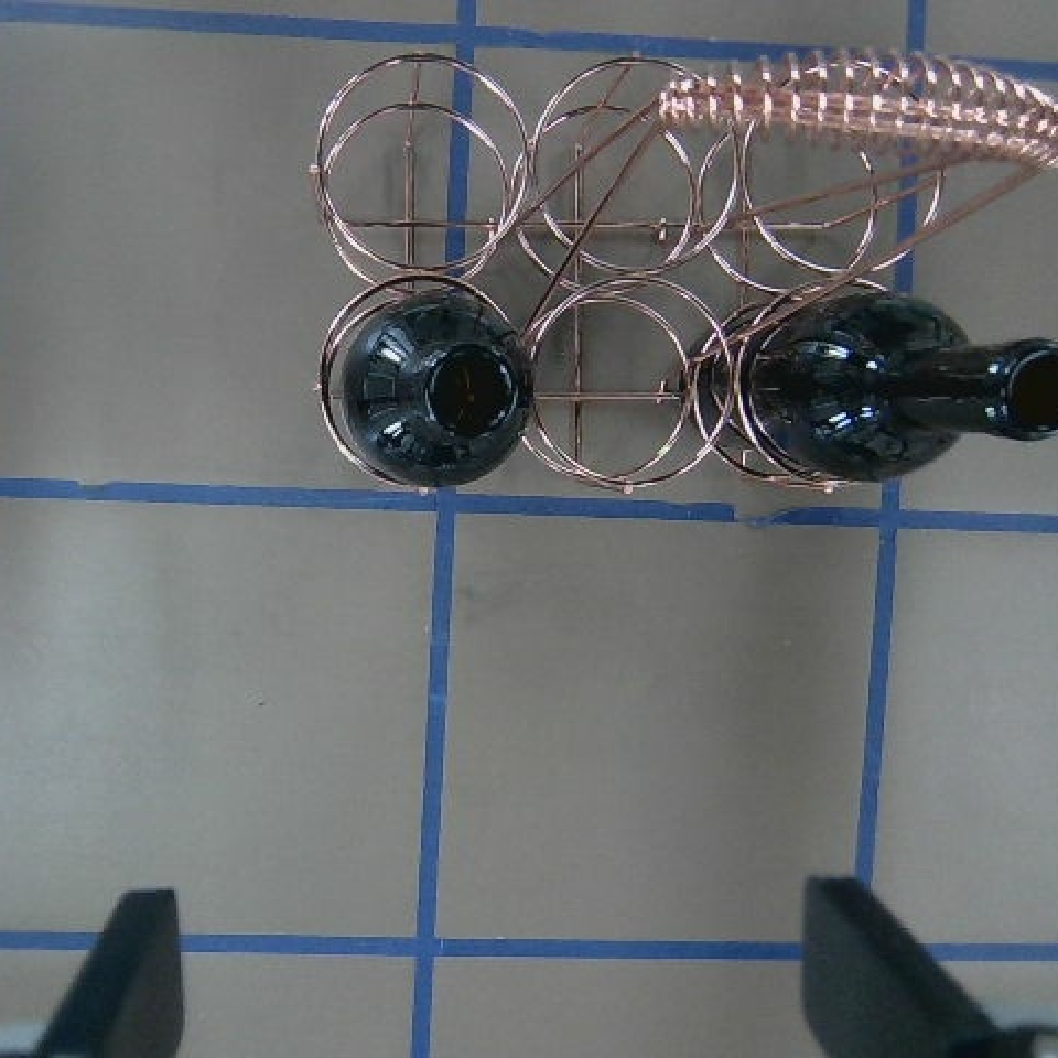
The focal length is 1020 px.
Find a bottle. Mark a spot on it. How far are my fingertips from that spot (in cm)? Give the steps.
Where the fingertips would meet: pixel (485, 905), depth ≈ 16.0 cm
Bottle: pixel (867, 384), depth ≈ 35.8 cm
Ahead = object depth - fingertip depth = 35.8 - 16.0 = 19.8 cm
Right of the fingertips ≈ 14.8 cm
Down from the fingertips ≈ -10.9 cm
Distance = √(ahead² + right² + down²) = √(19.8² + 14.8² + (-10.9)²) = 27.0 cm
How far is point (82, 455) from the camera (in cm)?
52.3
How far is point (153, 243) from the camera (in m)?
0.517
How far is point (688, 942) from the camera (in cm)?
55.5
